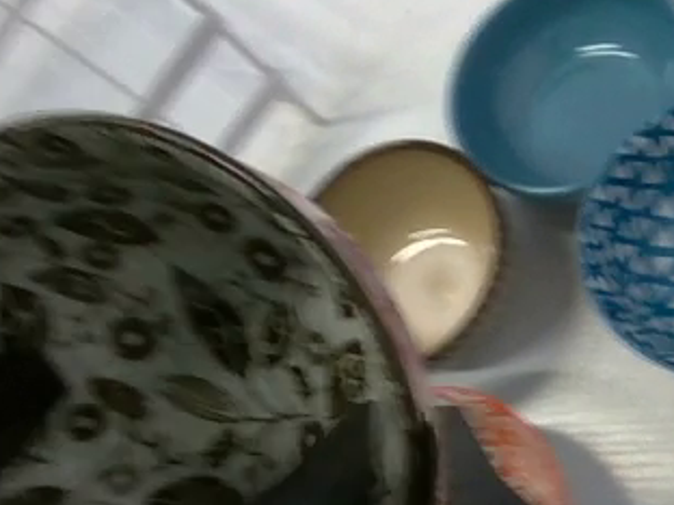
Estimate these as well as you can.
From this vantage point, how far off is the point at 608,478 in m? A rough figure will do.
0.35
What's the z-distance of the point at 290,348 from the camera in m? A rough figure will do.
0.19
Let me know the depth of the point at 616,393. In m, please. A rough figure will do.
0.36
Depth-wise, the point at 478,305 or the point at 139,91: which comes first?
point at 478,305
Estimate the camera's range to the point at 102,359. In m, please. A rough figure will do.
0.20
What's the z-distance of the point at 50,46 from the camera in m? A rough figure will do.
0.69
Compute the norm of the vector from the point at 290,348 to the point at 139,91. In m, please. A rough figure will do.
0.46
